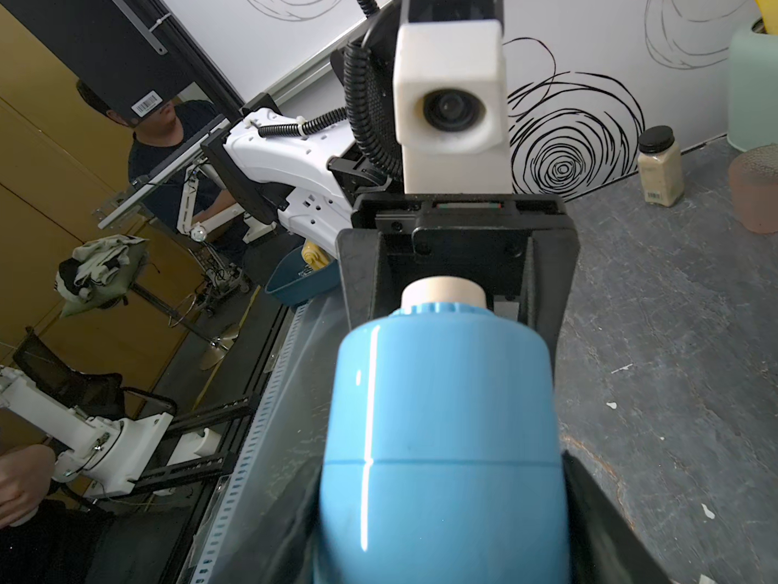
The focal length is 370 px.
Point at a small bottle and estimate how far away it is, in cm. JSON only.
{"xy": [659, 149], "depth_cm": 50.1}
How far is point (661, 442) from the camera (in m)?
0.37
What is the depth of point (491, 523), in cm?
6.5
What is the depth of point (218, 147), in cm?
38.5
